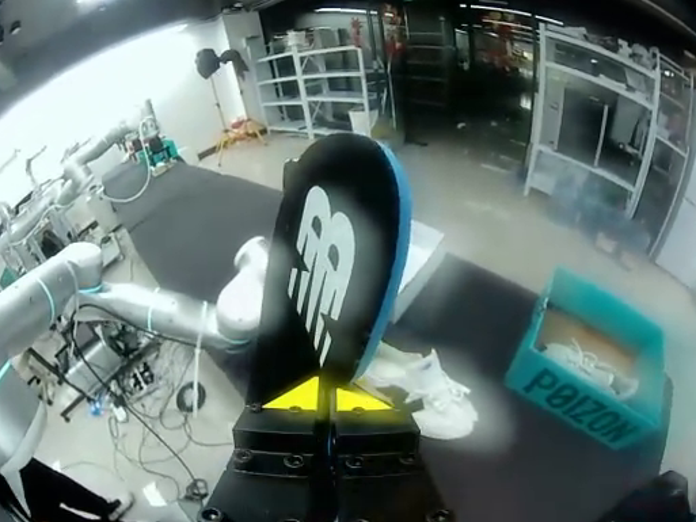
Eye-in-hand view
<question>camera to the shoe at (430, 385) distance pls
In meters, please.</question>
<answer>Approximately 0.478 meters</answer>
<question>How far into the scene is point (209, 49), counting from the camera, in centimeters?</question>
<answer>Approximately 320.4 centimeters</answer>
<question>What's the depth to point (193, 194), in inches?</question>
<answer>Approximately 57.5 inches</answer>
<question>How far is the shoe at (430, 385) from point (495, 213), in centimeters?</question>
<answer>Approximately 228.6 centimeters</answer>
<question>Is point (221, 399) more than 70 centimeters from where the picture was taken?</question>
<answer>Yes</answer>
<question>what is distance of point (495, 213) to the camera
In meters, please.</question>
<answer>Approximately 2.320 meters</answer>
